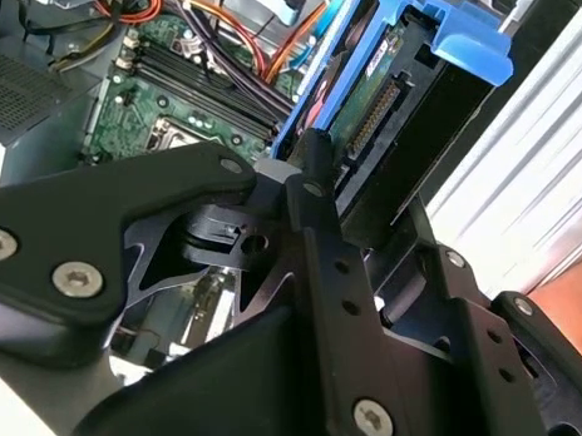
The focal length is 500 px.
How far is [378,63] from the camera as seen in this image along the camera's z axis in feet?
0.440

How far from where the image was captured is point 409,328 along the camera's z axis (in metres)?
0.122

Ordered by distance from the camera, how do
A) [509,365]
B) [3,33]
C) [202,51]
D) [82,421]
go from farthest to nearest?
[3,33] > [202,51] > [509,365] > [82,421]

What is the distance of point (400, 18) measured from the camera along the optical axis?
0.126 meters

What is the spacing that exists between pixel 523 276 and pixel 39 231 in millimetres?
552

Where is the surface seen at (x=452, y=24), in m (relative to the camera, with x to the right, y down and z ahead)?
(0.036, -0.044, 0.109)

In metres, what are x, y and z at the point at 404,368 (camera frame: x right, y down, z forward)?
(0.020, 0.026, 0.086)

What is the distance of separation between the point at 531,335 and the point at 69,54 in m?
0.433

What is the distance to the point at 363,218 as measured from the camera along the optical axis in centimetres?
13.6

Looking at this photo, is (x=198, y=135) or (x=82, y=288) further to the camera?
(x=198, y=135)

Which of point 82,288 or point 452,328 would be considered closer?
point 82,288

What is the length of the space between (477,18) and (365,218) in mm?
58

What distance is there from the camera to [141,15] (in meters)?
0.393

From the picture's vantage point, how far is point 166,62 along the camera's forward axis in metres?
0.433

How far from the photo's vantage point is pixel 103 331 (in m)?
0.069

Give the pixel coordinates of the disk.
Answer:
(385, 103)

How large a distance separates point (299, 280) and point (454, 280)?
0.045m

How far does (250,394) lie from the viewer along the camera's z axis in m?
0.070
